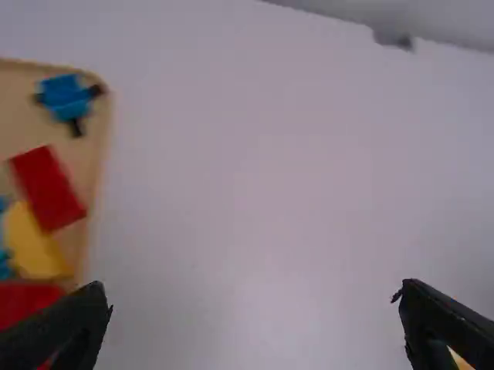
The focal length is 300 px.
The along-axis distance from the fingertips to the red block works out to 5.7 inches.
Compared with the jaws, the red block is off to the left.
